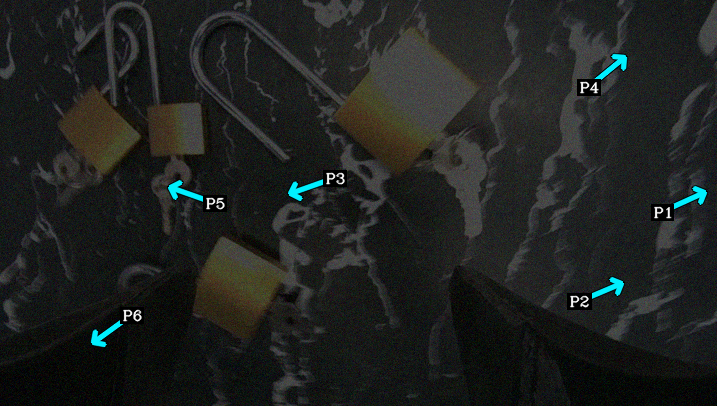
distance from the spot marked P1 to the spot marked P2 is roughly 6.0 cm
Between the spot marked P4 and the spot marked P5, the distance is 24.2 cm.
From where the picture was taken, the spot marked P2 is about 24.7 cm away.
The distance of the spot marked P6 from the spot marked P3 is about 16.9 cm.
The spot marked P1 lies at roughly 23.7 cm from the camera.
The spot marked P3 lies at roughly 25.1 cm from the camera.
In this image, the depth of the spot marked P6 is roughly 8.6 cm.
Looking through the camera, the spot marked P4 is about 23.0 cm away.
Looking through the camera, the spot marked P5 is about 25.2 cm away.
